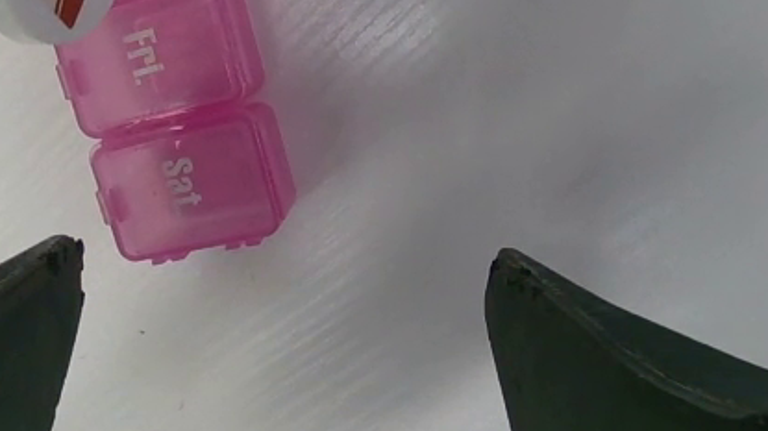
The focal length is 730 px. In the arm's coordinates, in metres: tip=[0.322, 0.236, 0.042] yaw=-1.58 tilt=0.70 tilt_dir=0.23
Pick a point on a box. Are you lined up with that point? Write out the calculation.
Box: at (176, 126)
Spot straight below the gripper: (301, 228)
Gap right in the image ≈ -0.022 m
Gap up in the image ≈ 0.027 m
Image right, in the arm's axes = (cos(yaw), sin(yaw)) = (cos(-1.58), sin(-1.58)) = (-0.009, -1.000)
Image up, in the arm's axes = (-sin(yaw), cos(yaw)) = (1.000, -0.009)
Move = gap right × image right + gap up × image up = -0.022 × (-0.009, -1.000) + 0.027 × (1.000, -0.009) = (0.027, 0.022) m
New position = tip + move = (0.322, 0.236) + (0.027, 0.022) = (0.349, 0.258) m
Distance to move = √(0.027² + 0.022²) = 0.035 m
Lined up (within 0.02 m)? 0.035 ≥ 0.02, so no
